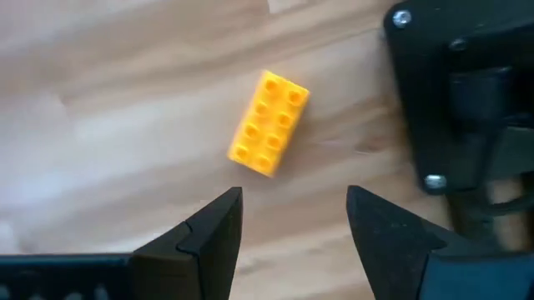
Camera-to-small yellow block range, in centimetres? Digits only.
17.8
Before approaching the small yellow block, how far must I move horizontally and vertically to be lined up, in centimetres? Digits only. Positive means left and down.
1.0, -1.6
